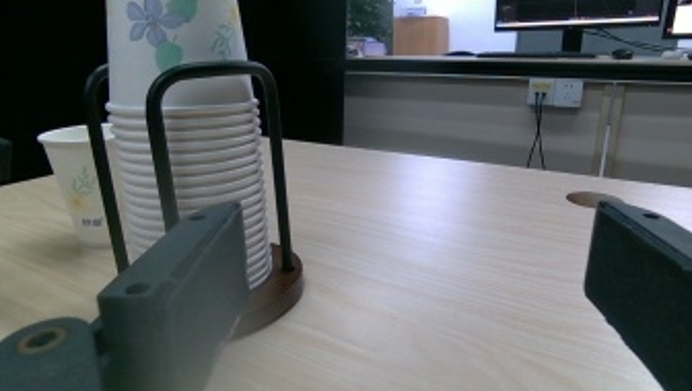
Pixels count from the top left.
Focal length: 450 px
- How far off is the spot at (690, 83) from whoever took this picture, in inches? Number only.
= 46.9
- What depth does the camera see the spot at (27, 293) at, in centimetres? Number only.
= 27.5
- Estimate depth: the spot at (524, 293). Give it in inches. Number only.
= 9.8
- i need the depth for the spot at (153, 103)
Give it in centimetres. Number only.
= 18.6
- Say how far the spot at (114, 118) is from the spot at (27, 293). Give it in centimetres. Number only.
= 13.9
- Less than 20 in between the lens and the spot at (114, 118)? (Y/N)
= Y.
